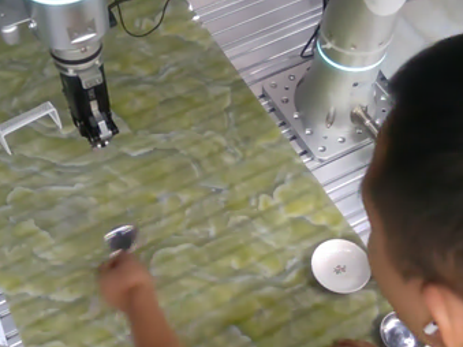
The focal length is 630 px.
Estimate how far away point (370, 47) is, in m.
1.07
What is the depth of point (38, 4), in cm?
73.2
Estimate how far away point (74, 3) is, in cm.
73.1
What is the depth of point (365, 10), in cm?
99.6
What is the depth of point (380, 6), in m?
0.98
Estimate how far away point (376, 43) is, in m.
1.06
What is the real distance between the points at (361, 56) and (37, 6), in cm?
58.4
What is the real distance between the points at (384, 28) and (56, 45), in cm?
55.5
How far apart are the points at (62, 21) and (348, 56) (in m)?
0.55
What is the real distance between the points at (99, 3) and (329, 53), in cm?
49.7
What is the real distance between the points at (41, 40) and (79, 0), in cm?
8.3
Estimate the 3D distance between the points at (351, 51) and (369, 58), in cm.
3.8
